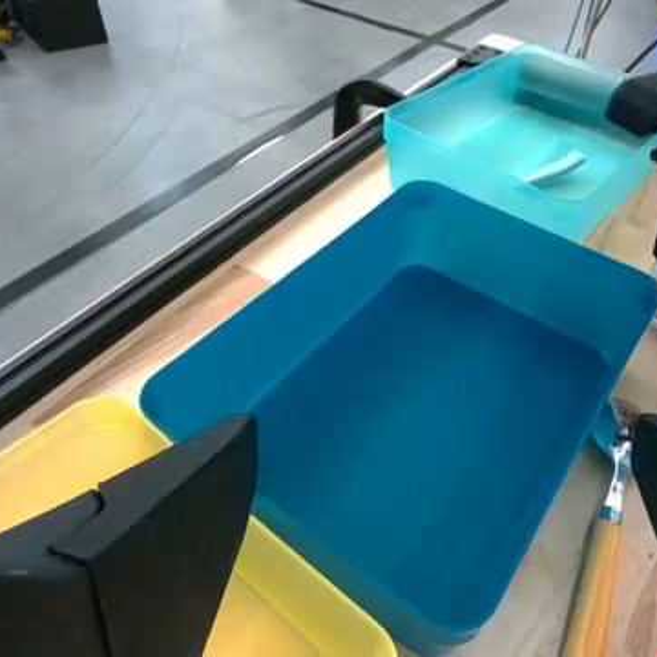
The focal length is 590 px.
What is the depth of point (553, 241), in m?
0.386
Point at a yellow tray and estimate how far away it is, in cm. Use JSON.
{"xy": [289, 617], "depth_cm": 26.8}
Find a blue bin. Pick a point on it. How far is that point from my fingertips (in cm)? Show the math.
Where the fingertips would meet: at (452, 438), depth ≈ 11.0 cm
Blue bin: at (422, 362), depth ≈ 39.1 cm
Ahead = object depth - fingertip depth = 39.1 - 11.0 = 28.1 cm
Right of the fingertips ≈ 0.6 cm
Down from the fingertips ≈ -0.1 cm
Total distance = √(ahead² + right² + down²) = √(28.1² + 0.6² + (-0.1)²) = 28.1 cm
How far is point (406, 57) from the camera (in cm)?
301.8
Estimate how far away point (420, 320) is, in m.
0.416
